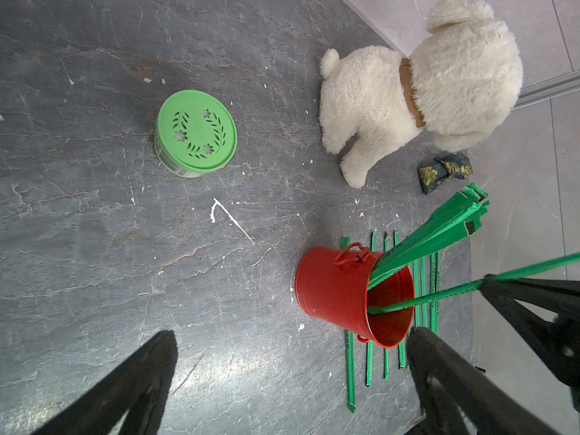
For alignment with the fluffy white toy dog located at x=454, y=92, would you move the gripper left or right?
It's right for the fluffy white toy dog located at x=454, y=92.
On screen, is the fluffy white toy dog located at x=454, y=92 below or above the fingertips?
In the 2D image, the fluffy white toy dog located at x=454, y=92 is above the fingertips.
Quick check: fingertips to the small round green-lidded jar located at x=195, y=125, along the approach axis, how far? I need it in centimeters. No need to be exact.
I'd say 16 cm.
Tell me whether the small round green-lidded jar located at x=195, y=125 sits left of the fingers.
Yes.
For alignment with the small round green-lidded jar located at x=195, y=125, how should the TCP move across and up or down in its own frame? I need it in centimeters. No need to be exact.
To center the small round green-lidded jar located at x=195, y=125 on the tool axis, the gripper moves 8 cm left and 5 cm up.
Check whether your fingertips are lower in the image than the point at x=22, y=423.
No.
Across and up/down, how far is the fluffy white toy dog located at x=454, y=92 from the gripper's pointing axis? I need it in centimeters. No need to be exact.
To center the fluffy white toy dog located at x=454, y=92 on the tool axis, the gripper moves 18 cm right and 7 cm up.
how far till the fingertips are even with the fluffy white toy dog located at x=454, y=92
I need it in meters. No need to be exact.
Estimated 0.23 m.
